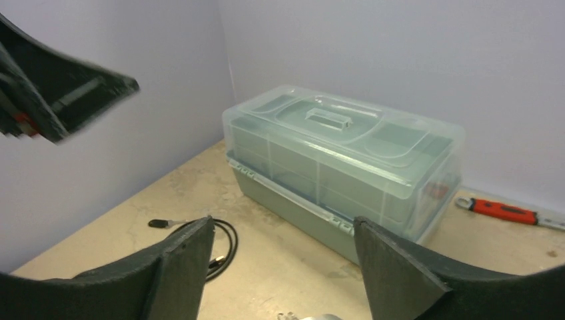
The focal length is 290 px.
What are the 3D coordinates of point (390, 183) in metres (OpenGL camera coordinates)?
(0.129, -0.025, -0.363)

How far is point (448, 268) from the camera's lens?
7.8cm

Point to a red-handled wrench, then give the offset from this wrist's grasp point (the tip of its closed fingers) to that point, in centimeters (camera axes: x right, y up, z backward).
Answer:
[500, 210], offset (41.3, -6.4, -40.6)

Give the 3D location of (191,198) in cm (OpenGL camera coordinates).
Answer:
(-23.4, -8.4, -70.0)

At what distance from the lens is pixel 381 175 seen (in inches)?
14.56

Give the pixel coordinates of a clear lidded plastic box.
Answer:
(339, 154)

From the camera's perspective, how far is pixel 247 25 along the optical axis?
80.2cm

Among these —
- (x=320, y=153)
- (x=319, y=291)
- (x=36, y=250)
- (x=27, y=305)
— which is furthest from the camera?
(x=36, y=250)

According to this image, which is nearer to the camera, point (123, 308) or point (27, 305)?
point (27, 305)

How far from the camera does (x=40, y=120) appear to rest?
0.199 meters

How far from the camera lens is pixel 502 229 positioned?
1.753 feet

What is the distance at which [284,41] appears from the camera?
2.476 feet

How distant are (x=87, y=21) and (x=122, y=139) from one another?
0.259 meters

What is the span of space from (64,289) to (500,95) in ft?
2.191

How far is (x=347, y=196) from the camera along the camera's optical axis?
16.70 inches

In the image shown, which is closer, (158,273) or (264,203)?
(158,273)

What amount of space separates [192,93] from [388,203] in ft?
2.185

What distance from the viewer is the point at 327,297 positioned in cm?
46.0

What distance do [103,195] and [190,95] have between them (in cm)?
34.6
